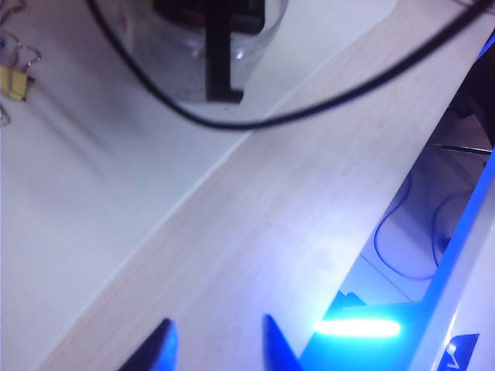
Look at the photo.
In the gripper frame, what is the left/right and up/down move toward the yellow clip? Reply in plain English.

For a straight-on approach to the yellow clip, shift the end effector 5.2 inches to the left and 1.3 inches up.

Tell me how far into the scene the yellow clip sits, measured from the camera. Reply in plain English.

The depth of the yellow clip is 8.1 inches.

